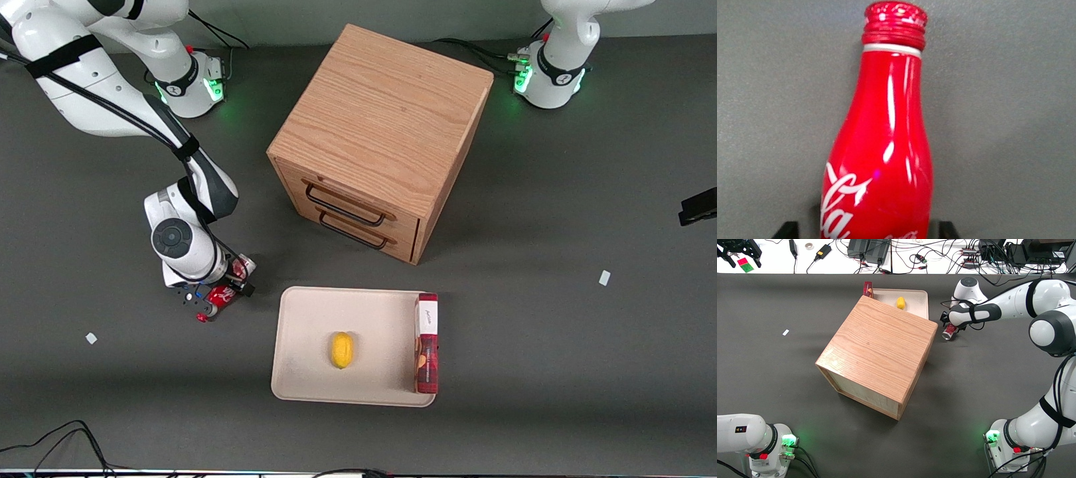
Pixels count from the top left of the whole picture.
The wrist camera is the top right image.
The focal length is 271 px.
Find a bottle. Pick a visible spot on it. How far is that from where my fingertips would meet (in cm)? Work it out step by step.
Where the fingertips would meet: at (865, 229), depth ≈ 15.5 cm
Bottle: at (879, 179), depth ≈ 10.5 cm
Ahead = object depth - fingertip depth = 10.5 - 15.5 = -5.0 cm
Right of the fingertips ≈ 0.9 cm
Down from the fingertips ≈ -3.7 cm
Straight-line distance = √(ahead² + right² + down²) = √((-5.0)² + 0.9² + (-3.7)²) = 6.3 cm
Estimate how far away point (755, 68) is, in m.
0.14
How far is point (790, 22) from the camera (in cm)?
14.3
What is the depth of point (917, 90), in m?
0.12
